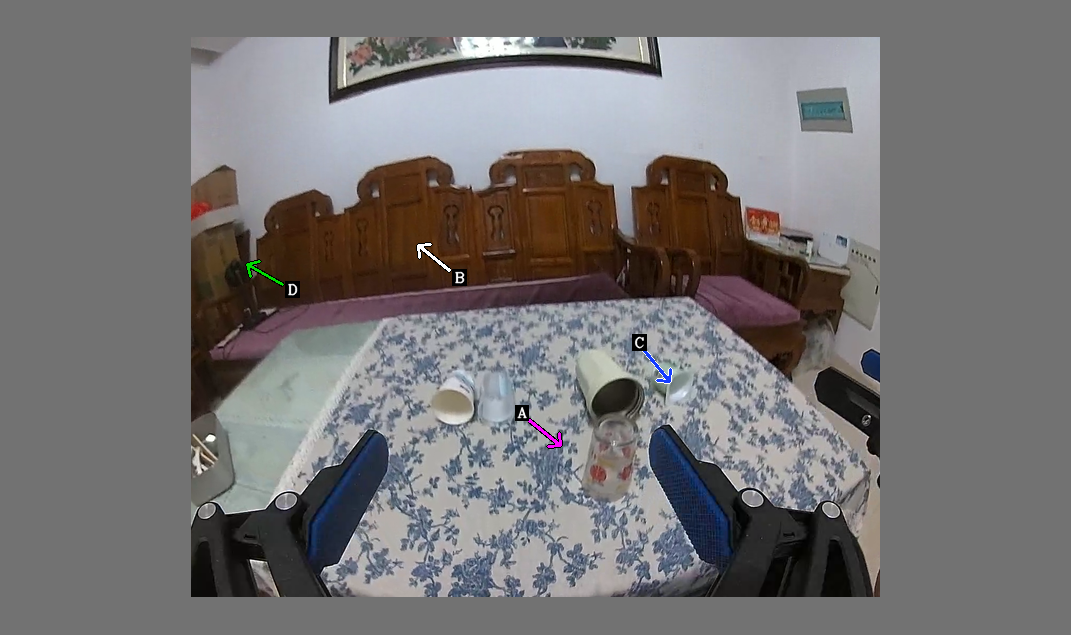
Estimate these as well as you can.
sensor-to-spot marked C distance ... 1.7 ft
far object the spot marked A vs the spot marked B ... The spot marked B
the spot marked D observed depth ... 4.8 ft
